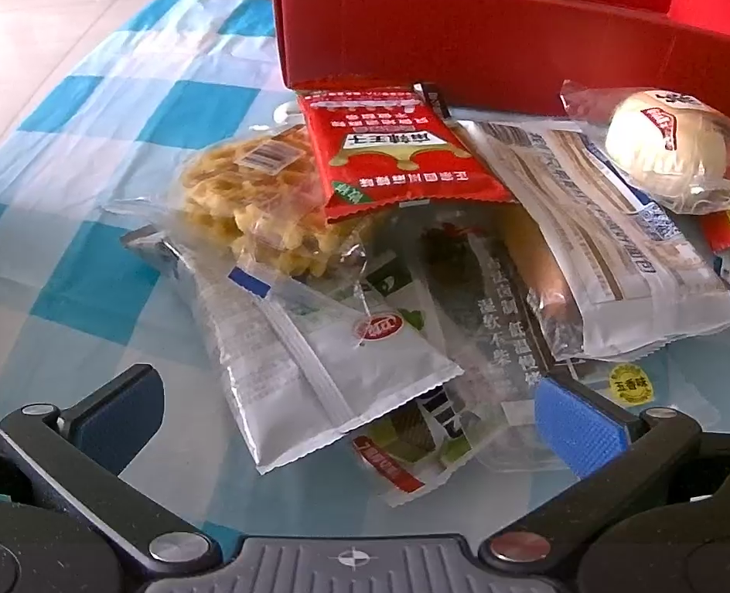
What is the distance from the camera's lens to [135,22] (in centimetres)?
36.4

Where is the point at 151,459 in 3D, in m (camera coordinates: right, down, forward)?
(-0.078, 0.062, 0.200)

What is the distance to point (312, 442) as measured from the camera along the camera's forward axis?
0.555 ft

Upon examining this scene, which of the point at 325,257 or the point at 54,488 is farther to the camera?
the point at 325,257

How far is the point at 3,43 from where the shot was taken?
0.874m

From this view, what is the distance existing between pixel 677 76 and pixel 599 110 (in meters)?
0.054

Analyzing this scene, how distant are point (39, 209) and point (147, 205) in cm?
6.4

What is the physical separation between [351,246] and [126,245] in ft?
0.378

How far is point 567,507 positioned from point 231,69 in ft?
1.049

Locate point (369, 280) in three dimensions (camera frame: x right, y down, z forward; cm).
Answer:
(0.2, -0.6, 22.2)

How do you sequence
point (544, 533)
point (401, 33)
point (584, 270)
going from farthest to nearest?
1. point (401, 33)
2. point (584, 270)
3. point (544, 533)

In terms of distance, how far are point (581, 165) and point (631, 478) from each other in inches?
7.88

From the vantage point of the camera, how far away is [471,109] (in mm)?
301

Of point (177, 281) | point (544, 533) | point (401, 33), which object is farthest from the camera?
point (401, 33)

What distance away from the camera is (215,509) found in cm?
19.1

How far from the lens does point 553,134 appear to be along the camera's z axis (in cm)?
25.7

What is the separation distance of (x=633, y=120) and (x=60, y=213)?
0.278 metres

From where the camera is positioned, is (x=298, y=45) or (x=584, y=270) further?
(x=298, y=45)

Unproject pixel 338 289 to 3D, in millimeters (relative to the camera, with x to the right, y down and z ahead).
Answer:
(-9, -2, 203)

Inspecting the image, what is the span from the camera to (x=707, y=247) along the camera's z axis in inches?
9.63

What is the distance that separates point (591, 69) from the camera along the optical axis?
267 mm

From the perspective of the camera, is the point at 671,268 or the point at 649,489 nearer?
the point at 649,489

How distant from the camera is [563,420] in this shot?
0.122 metres
